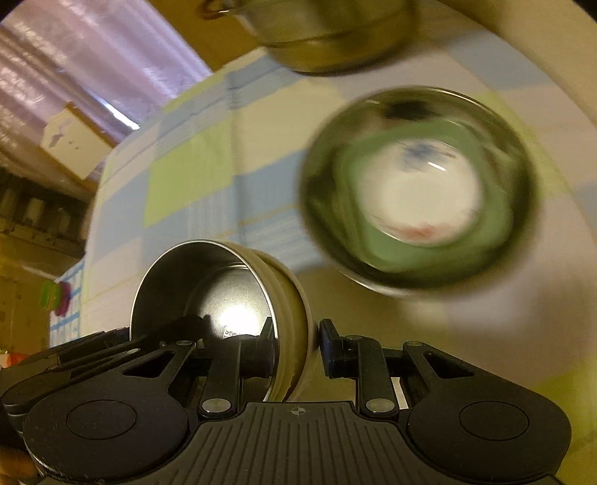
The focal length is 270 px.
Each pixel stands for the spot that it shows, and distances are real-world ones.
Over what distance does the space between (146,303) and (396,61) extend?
0.40 metres

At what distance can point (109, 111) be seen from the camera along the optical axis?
1.16 meters

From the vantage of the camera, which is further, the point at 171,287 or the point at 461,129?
the point at 461,129

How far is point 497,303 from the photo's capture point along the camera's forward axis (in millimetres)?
177

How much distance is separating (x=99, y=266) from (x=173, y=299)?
0.39 meters

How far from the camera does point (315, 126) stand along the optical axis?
31.2 centimetres

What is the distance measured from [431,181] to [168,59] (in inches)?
58.72

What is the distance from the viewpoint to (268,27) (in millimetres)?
265

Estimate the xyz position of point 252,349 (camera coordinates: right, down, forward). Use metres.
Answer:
(-0.016, 0.033, 0.096)

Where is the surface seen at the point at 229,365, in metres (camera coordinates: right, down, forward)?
(-0.020, 0.033, 0.079)

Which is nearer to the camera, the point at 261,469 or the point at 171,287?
the point at 261,469

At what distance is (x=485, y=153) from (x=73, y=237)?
238.9 cm

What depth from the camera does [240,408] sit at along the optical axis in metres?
0.06

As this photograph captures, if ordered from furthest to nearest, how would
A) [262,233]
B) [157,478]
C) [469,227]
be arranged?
1. [262,233]
2. [469,227]
3. [157,478]

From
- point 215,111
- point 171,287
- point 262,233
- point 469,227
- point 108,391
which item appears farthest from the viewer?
point 215,111

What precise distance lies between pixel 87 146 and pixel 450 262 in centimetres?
157.1

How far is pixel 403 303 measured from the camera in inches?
8.34

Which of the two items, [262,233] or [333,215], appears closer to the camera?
[333,215]

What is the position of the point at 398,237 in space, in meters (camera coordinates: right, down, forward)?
(0.082, -0.017, 0.214)

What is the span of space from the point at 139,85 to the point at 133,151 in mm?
1048

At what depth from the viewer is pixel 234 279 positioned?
16.9 cm

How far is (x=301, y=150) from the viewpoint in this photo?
1.011ft

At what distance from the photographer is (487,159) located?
7.73 inches
